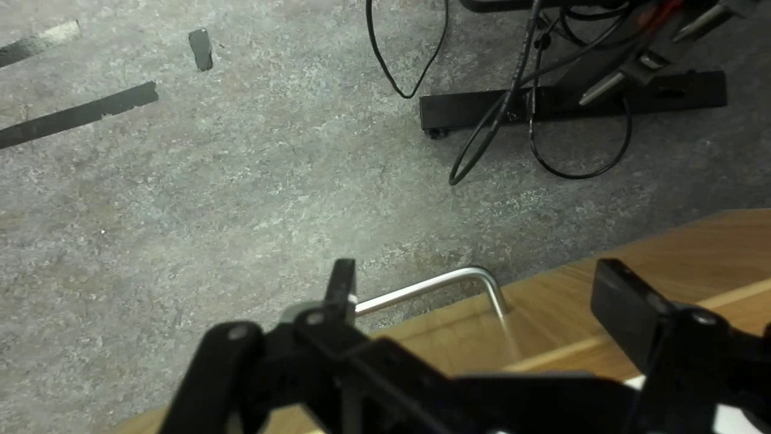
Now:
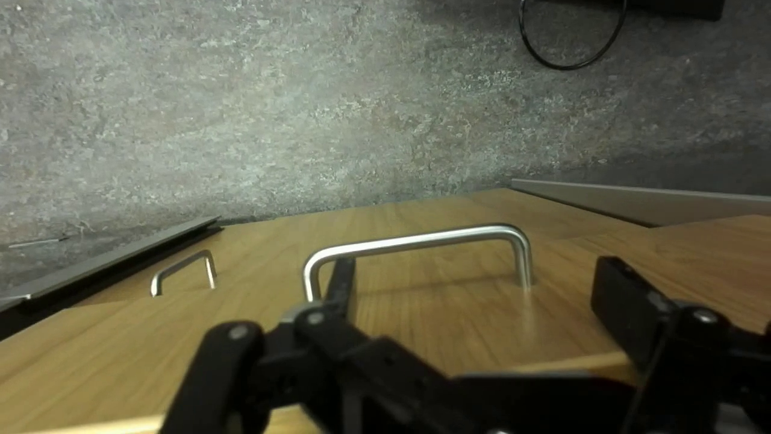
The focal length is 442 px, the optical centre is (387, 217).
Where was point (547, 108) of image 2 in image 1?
[581, 216]
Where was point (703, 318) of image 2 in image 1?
on the gripper
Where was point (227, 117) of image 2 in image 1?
[286, 286]
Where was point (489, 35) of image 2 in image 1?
[507, 162]
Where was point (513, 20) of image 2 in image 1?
[526, 144]
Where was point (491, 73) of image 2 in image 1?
[518, 195]
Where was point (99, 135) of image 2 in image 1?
[177, 325]
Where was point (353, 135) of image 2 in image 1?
[401, 280]
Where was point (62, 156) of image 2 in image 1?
[148, 351]
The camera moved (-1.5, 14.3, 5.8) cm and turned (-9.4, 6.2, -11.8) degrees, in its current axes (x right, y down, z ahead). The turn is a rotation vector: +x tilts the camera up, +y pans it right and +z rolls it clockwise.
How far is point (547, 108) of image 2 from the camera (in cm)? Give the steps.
Match in image 1: (581, 216)
Lens distortion: small
With the camera's turn undone = (581, 216) rotated by (9.4, -6.2, 11.8) degrees = (531, 179)
Disparity in y = 179 − 108 = 71 px
Pixels from centre = 179 − 217 = -38 px
Depth = (focal length × move down − pixels from centre × move ahead) / disparity = (442 × 14.3 − (-38) × 5.8) / 71 = (6320.6 − (-220.4)) / 71 = 6541 / 71 = 92.1 cm
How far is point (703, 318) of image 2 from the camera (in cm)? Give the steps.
Match in image 1: it moves with the camera, so can't triangulate
Depth by eye ≈ 11.3 cm
